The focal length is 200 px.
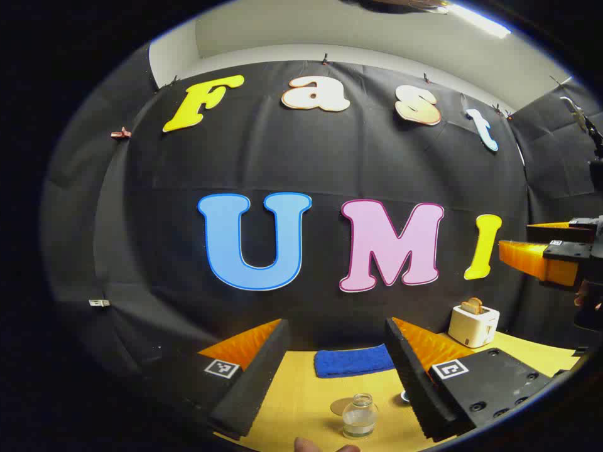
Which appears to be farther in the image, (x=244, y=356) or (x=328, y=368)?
(x=328, y=368)

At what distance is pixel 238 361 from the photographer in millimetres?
85

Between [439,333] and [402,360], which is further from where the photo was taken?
[439,333]

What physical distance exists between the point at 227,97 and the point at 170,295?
84.1cm

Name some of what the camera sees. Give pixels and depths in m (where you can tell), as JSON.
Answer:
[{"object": "yellow table", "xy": [307, 402]}, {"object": "small glass vessel", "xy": [360, 415]}, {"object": "white toaster", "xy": [473, 324], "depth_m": 0.455}, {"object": "blue towel", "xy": [352, 360], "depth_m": 0.544}]

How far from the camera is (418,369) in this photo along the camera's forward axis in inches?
2.44

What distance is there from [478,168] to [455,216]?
30.3 cm

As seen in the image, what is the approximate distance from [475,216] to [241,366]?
2.828 ft

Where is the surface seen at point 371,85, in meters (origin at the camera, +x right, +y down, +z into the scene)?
(0.245, -0.658, 0.600)

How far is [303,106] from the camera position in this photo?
586 millimetres

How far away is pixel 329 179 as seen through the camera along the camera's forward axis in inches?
22.58

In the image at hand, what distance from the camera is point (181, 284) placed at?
57.5 centimetres

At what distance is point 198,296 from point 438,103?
1307 mm

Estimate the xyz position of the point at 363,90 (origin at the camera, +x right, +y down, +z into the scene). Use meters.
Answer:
(0.209, -0.606, 0.596)

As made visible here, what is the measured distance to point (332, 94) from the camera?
23.06 inches

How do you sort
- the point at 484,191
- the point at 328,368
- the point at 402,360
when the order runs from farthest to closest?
the point at 484,191 > the point at 328,368 > the point at 402,360

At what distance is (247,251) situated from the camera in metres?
0.563

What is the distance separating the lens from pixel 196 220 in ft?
1.856
